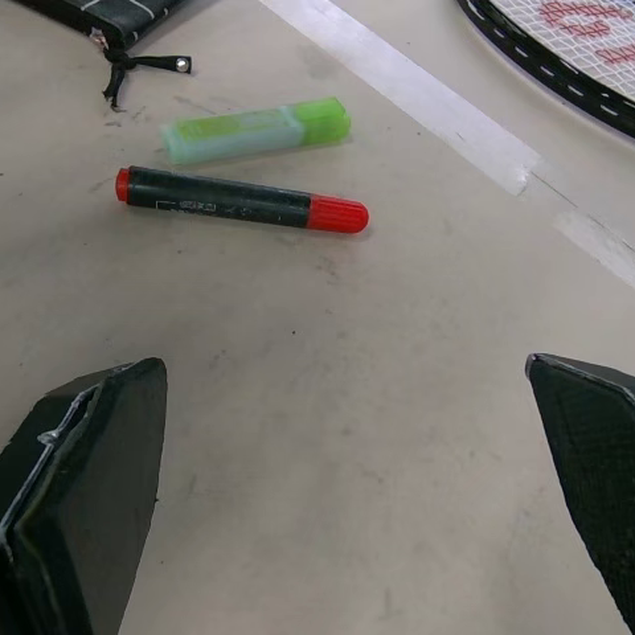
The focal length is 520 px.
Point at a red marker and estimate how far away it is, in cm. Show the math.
Location: (148, 188)
Endpoints: (115, 183), (368, 220)
Span in the image = sqrt((368 - 115)^2 + (220 - 183)^2) = 256 px
Real span ≈ 11.6 cm
Distance = focal length * real span / span in the image = 520 * 11.6 / 256 = 23.6 cm
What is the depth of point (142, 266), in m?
0.22
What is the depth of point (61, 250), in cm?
21.5
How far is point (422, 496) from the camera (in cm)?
18.5
